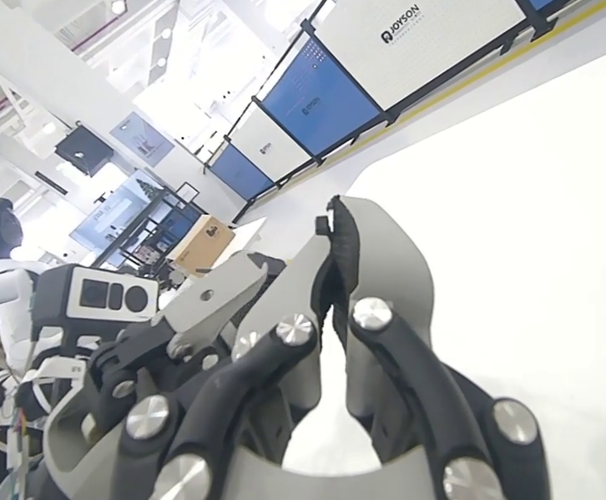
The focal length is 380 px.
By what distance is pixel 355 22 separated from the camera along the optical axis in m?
2.306

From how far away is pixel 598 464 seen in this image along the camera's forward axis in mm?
169

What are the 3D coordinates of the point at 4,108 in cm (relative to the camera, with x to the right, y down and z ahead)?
(-313.3, -155.8, 445.2)

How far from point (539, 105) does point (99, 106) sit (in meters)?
4.090

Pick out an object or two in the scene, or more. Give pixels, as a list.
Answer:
- zip tie (322, 226)

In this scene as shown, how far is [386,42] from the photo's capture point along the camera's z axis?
7.489 ft

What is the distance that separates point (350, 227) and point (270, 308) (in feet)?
0.108

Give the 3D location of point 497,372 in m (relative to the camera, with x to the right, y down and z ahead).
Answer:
(0.134, 0.084, 0.243)

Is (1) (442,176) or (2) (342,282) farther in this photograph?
(1) (442,176)

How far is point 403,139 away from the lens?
2.387 meters

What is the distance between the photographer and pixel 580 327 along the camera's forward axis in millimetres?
211

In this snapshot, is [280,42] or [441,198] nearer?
[441,198]

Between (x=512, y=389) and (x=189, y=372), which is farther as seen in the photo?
(x=512, y=389)

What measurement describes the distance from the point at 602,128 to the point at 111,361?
0.389 meters

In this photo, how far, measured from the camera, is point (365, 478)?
0.197ft

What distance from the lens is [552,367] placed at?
213 millimetres

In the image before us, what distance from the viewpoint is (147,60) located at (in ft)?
17.723

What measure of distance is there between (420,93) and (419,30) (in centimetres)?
45.4
